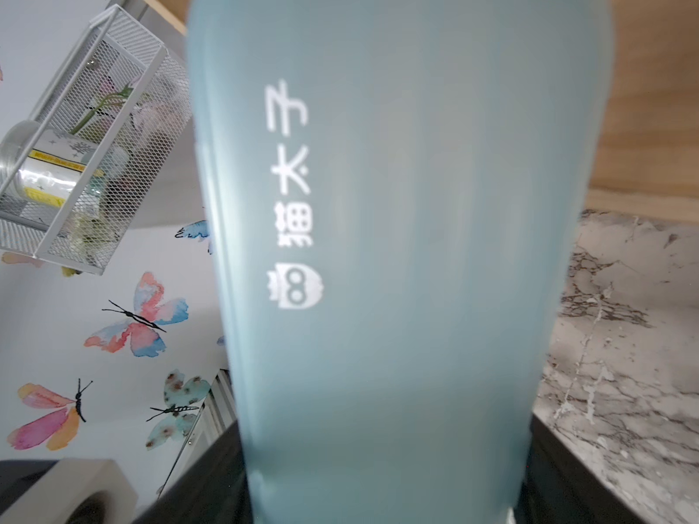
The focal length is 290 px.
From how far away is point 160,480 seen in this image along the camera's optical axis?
0.651m

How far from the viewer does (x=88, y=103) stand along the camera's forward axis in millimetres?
432

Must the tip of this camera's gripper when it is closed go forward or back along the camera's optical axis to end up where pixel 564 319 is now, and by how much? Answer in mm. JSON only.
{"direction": "forward", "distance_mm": 167}

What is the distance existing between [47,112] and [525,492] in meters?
0.593

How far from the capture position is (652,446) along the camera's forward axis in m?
0.195

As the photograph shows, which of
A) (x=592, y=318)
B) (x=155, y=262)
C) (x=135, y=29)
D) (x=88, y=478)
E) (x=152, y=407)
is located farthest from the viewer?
(x=152, y=407)

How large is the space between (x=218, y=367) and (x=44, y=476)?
0.618 metres

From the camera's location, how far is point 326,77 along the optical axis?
0.049 metres

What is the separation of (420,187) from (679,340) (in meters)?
0.292

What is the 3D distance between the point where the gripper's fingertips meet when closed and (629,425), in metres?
0.241

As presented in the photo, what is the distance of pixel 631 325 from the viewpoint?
0.736 ft

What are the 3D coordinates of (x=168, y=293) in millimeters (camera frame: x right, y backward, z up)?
(-342, -598, -56)

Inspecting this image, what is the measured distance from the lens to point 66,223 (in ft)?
1.154

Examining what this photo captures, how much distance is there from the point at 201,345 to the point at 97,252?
321mm

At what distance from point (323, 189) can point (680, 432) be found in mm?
302

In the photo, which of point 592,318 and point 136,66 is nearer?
point 592,318

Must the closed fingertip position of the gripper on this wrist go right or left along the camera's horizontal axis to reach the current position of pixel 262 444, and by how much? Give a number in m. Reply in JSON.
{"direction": "left", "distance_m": 0.034}

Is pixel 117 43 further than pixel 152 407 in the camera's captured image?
No

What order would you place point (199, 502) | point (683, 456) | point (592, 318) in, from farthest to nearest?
1. point (592, 318)
2. point (683, 456)
3. point (199, 502)

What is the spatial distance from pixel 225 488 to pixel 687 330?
0.316 m

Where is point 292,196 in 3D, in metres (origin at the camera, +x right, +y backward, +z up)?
(-0.010, -0.054, 0.011)

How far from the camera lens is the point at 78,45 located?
1.344ft

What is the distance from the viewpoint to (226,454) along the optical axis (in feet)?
0.250

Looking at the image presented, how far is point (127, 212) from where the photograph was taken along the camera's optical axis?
390 mm

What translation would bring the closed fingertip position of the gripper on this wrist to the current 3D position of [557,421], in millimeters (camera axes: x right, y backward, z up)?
(166, -144, -78)

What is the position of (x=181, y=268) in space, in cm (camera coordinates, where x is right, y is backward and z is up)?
(-32.1, -60.0, -1.1)

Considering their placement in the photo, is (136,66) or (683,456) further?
(136,66)
